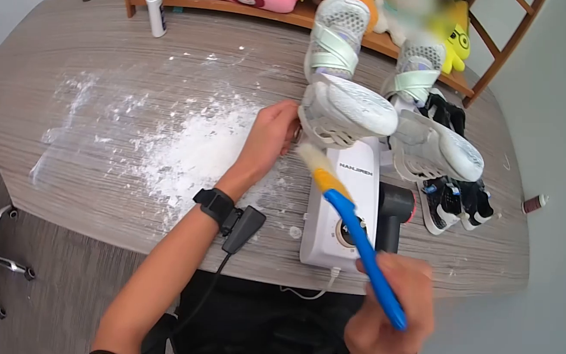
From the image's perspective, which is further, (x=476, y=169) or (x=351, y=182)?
(x=351, y=182)

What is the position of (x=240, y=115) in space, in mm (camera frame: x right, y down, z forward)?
(-73, -108, 455)

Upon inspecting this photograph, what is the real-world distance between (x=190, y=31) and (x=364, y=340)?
64.6 cm

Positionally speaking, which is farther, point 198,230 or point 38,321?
point 38,321

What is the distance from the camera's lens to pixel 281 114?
1.163ft

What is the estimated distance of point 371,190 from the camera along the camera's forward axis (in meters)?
0.37

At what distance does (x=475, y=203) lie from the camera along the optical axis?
448 millimetres

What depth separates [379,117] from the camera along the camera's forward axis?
198 mm

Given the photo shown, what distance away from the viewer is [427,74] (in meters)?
0.35

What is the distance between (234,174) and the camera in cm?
34.6

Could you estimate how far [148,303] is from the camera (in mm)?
258

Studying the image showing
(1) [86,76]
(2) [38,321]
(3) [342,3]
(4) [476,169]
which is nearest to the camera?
(4) [476,169]

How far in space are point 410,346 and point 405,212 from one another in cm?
28.0

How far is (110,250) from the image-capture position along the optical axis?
0.96 meters

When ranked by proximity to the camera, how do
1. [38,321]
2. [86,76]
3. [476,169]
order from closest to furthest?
1. [476,169]
2. [86,76]
3. [38,321]

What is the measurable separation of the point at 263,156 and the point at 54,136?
0.40 metres

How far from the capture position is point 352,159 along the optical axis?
38.2 centimetres

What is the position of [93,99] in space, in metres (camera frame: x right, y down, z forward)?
(-0.363, -0.157, 0.405)

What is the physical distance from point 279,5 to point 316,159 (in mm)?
434

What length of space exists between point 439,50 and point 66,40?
0.84 meters

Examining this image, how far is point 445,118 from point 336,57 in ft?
1.15

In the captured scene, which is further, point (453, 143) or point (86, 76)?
point (86, 76)

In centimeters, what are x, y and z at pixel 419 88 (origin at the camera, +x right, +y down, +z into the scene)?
(21.5, -13.6, 35.7)
